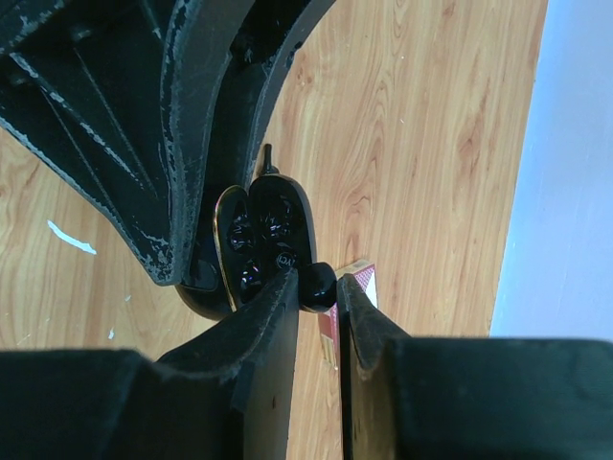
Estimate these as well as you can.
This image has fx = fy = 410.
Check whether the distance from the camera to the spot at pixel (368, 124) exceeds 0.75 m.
No
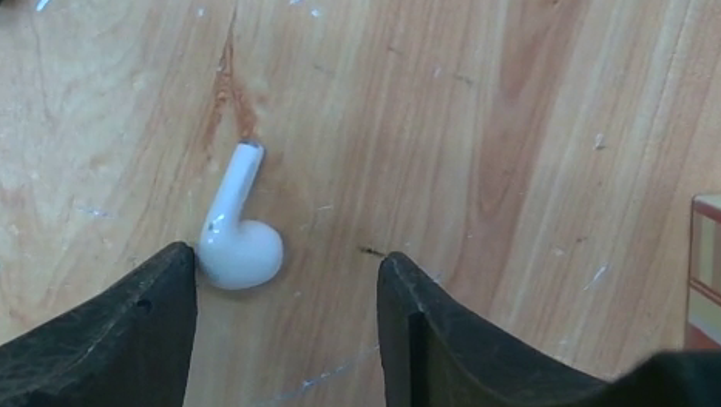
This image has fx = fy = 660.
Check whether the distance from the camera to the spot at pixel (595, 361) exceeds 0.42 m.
No
